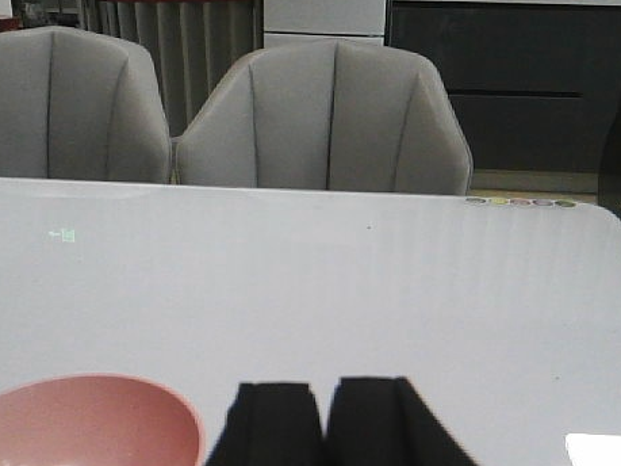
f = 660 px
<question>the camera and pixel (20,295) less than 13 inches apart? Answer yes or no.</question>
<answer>no</answer>
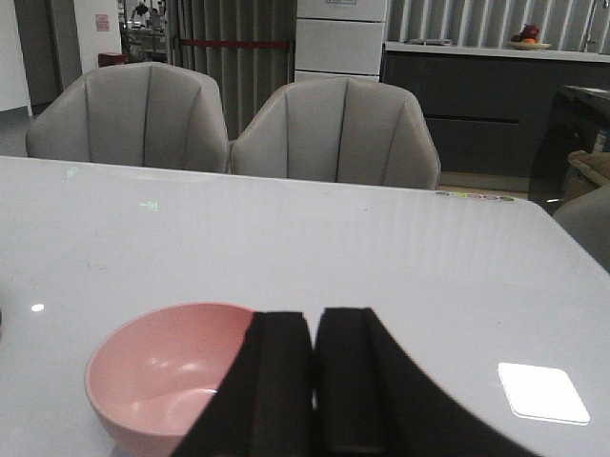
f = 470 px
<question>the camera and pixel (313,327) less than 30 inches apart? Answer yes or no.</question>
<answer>yes</answer>
